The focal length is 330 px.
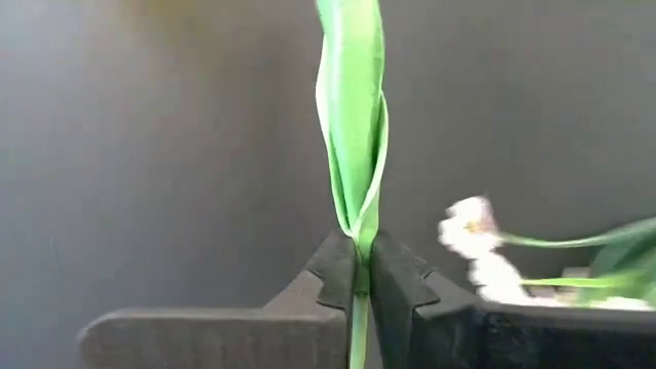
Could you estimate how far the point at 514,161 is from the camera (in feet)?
0.611

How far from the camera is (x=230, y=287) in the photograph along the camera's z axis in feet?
0.509

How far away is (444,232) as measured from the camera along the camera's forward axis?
0.176 metres

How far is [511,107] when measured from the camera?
0.618ft

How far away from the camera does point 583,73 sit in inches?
7.83

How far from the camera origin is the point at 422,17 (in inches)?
7.17

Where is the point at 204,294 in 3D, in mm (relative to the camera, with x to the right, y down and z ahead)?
(-58, 50, 153)

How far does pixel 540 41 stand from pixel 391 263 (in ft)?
0.631

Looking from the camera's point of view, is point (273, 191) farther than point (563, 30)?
No

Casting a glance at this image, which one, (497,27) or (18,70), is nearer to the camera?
(18,70)

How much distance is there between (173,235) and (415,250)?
0.389ft

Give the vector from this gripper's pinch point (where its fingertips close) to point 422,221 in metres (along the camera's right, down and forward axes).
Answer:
(0.038, -0.001, 0.065)

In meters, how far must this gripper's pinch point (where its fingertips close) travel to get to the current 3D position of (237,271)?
0.074

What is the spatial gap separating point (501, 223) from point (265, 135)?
0.135m

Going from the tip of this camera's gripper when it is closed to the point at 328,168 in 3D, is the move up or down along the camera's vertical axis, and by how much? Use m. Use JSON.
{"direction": "up", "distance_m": 0.029}

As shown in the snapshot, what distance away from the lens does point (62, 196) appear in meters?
0.145

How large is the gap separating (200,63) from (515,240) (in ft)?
0.619

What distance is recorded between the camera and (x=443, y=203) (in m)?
0.177

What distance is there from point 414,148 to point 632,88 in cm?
15.2

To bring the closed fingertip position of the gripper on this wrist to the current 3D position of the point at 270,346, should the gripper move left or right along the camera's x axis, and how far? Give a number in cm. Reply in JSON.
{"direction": "left", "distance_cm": 1.6}

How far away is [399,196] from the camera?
17.3 cm

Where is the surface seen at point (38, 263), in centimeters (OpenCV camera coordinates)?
(-12.6, 3.3, 14.2)

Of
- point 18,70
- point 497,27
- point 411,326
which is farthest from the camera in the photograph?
point 497,27

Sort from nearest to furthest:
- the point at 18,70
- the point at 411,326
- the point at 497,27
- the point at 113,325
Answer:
the point at 113,325 → the point at 411,326 → the point at 18,70 → the point at 497,27

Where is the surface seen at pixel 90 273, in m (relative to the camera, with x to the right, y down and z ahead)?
(-0.106, 0.038, 0.145)

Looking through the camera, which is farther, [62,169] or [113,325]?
[62,169]

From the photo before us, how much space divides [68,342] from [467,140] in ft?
0.702
